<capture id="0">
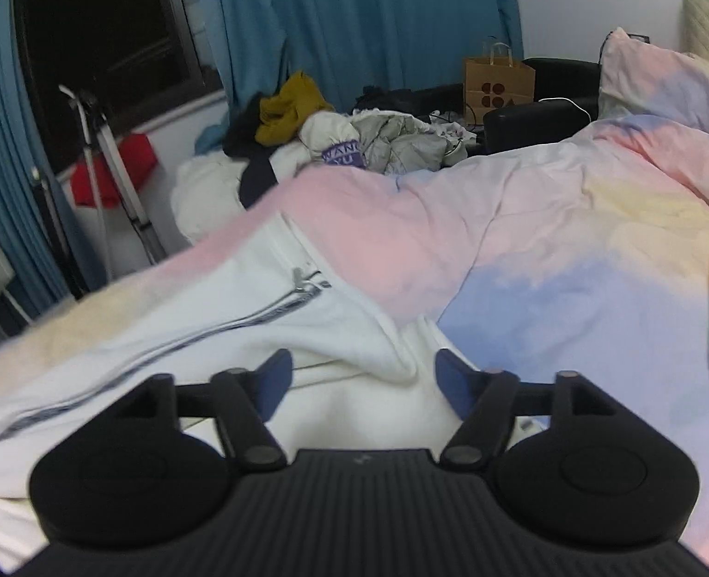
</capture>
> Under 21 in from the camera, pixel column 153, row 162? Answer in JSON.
{"estimate": false}
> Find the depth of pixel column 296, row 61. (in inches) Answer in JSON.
{"estimate_in": 43.4}
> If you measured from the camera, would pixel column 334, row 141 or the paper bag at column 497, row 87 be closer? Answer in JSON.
{"estimate": "pixel column 334, row 141"}
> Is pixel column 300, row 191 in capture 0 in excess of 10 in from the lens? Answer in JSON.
{"estimate": true}
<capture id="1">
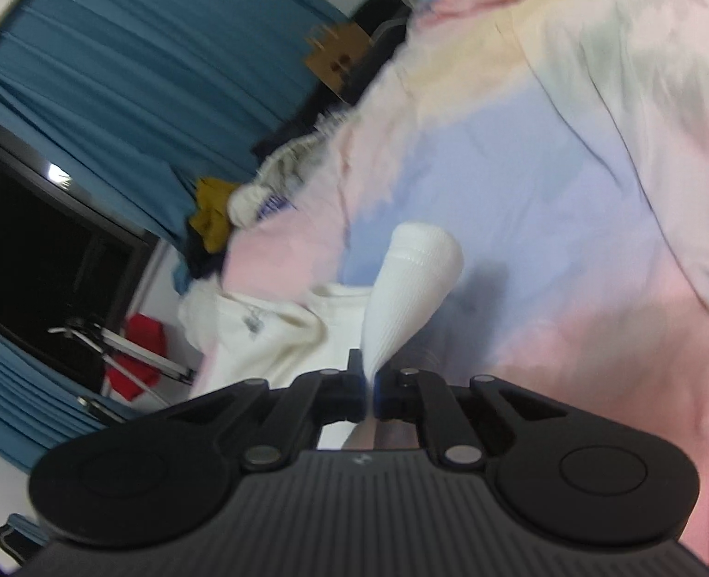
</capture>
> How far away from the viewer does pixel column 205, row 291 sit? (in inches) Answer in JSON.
{"estimate_in": 45.2}
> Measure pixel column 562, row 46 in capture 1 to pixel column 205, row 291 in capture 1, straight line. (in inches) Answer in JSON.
{"estimate_in": 47.3}
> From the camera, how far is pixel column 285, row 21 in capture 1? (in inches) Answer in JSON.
{"estimate_in": 46.7}
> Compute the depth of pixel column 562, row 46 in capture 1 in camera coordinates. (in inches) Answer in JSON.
{"estimate_in": 8.7}
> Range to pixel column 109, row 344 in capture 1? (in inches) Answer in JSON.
{"estimate_in": 47.2}
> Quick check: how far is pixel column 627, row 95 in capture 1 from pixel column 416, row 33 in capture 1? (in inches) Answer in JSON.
{"estimate_in": 21.1}
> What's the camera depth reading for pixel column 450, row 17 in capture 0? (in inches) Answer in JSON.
{"estimate_in": 40.9}
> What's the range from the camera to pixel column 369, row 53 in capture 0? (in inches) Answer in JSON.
{"estimate_in": 44.3}
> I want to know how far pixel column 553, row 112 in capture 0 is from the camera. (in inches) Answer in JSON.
{"estimate_in": 27.7}
